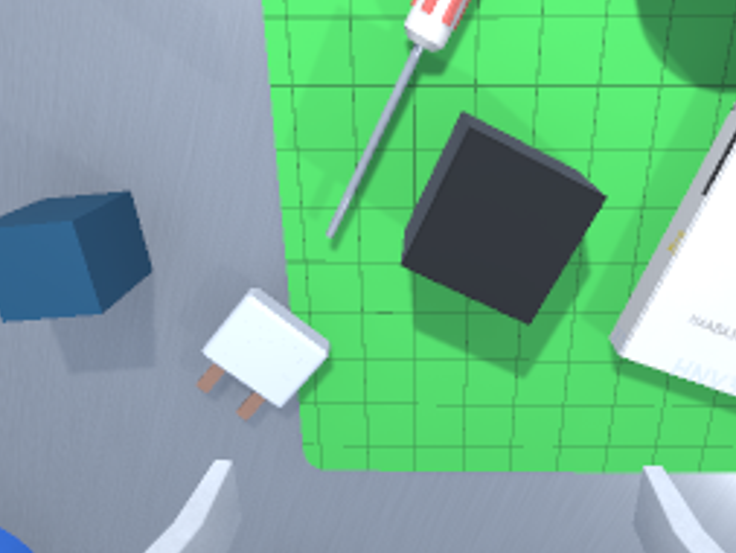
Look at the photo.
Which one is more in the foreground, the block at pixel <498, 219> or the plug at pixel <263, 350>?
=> the block
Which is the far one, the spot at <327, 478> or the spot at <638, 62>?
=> the spot at <327, 478>
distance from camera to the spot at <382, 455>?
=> ~12.4 inches
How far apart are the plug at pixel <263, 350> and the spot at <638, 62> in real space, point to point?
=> ~7.4 inches
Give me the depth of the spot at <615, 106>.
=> ~10.0 inches
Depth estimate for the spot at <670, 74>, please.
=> ~9.8 inches
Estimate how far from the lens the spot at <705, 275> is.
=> ~9.9 inches
